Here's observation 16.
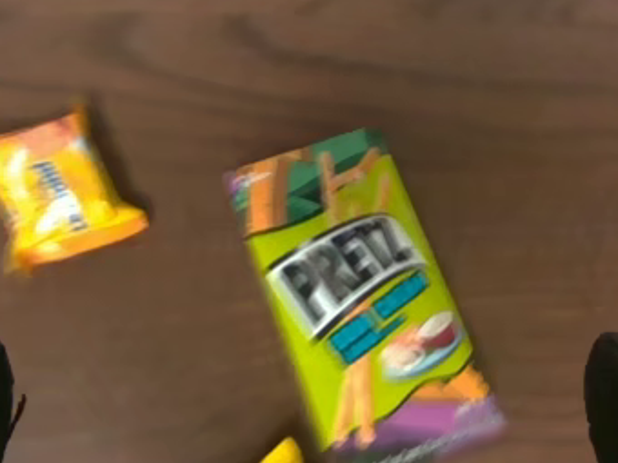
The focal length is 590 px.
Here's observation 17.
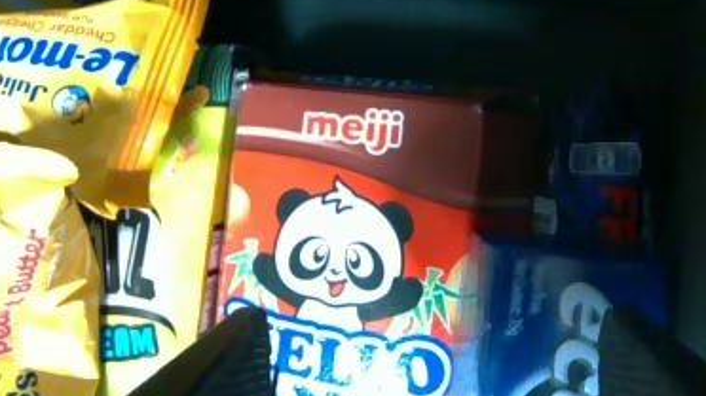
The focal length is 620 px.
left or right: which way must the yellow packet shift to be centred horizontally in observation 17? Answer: Right.
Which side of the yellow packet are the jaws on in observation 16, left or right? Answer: Right.
